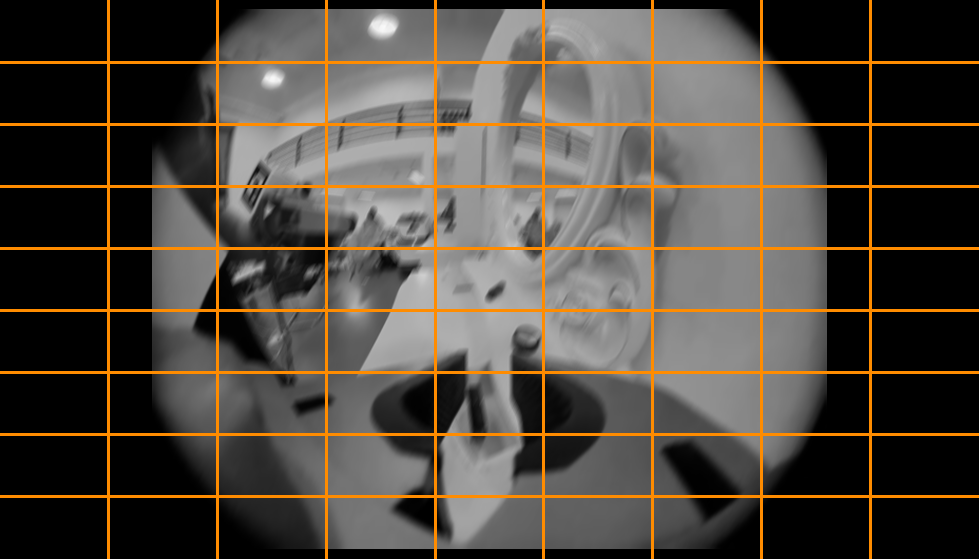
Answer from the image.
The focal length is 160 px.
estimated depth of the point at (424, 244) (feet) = 5.3
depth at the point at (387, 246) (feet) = 10.6
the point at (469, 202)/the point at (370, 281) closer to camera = point at (469, 202)
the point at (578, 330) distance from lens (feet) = 0.7
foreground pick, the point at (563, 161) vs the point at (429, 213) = point at (563, 161)
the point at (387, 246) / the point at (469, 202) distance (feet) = 9.5
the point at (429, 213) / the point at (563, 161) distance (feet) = 8.9
